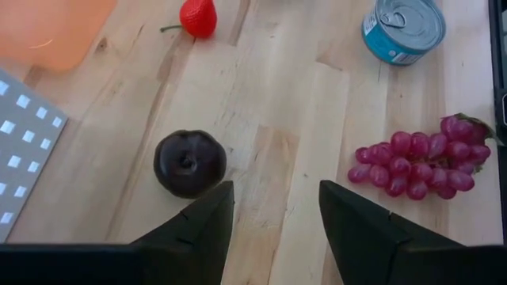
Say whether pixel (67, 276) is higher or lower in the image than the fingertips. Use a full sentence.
In the image, pixel (67, 276) appears lower than the fingertips.

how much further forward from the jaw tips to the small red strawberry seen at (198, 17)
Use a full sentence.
The remaining forward travel before the fingers are even with the small red strawberry seen at (198, 17) is 17.8cm.

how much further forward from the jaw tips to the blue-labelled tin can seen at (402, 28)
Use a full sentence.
The remaining forward travel before the fingers are even with the blue-labelled tin can seen at (402, 28) is 21.3cm.

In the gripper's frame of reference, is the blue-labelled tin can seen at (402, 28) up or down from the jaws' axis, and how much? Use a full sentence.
The TCP, moving up or down in the end effector's frame to center on the blue-labelled tin can seen at (402, 28), needs to go 8.0cm up.

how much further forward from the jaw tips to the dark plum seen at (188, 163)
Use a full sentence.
The remaining forward travel before the fingers are even with the dark plum seen at (188, 163) is 7.4cm.

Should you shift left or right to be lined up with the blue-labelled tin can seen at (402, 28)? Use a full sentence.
The side of the gripper that the blue-labelled tin can seen at (402, 28) is on is the right.

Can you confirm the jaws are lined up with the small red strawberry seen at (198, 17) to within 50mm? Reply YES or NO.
NO

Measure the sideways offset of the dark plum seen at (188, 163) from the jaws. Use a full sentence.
To line the gripper up with the dark plum seen at (188, 163), it needs to move 5.9cm to the left.

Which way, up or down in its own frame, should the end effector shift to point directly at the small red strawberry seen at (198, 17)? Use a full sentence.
To aim directly at the small red strawberry seen at (198, 17), the end effector must shift, in its own frame, up.

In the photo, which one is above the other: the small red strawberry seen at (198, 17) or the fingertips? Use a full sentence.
In the photo, the small red strawberry seen at (198, 17) is above the fingertips.

